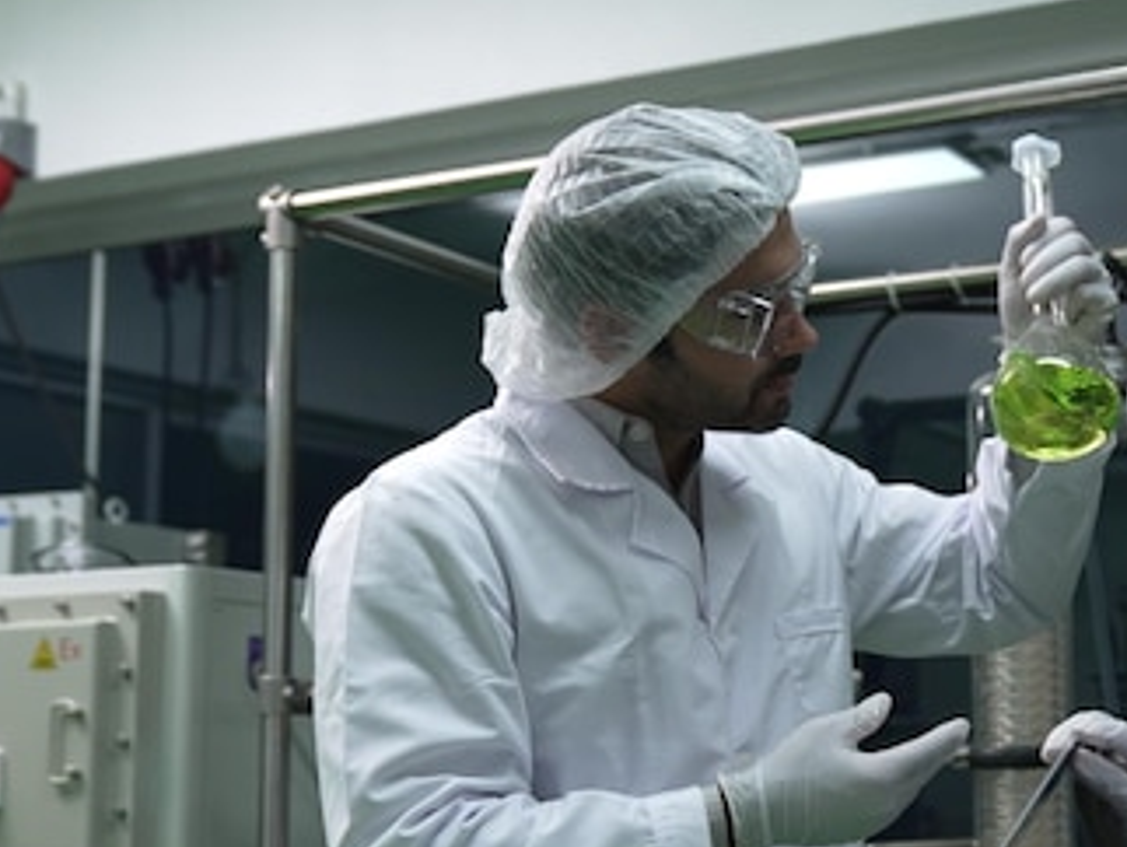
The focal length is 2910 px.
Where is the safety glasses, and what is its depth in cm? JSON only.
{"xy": [750, 309], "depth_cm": 244.1}
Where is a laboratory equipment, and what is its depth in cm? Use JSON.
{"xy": [1051, 355], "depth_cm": 241.8}
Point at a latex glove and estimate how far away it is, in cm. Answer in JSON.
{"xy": [834, 782], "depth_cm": 229.1}
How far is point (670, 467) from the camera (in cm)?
254.7
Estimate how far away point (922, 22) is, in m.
3.44
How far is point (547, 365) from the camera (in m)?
2.45
